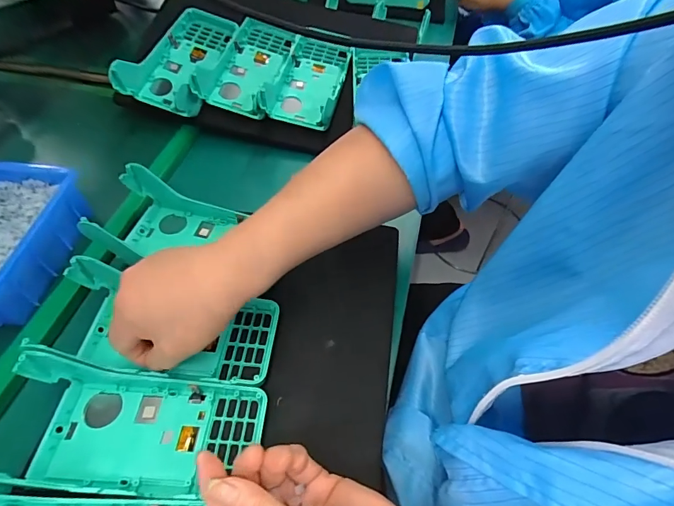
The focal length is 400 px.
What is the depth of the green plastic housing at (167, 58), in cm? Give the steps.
Endpoints: (195, 8), (150, 105)
Actual span ≈ 13.1 cm
Span in pixels = √((195 - 150)² + (105 - 8)²) = 107 px
Depth = focal length · actual span / span in pixels = 400 · 13.1 / 107 = 49.0 cm
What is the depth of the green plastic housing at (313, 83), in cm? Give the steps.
Endpoints: (317, 40), (292, 124)
Actual span ≈ 11.1 cm
Span in pixels = √((317 - 292)² + (124 - 40)²) = 88 px
Depth = focal length · actual span / span in pixels = 400 · 11.1 / 88 = 50.5 cm
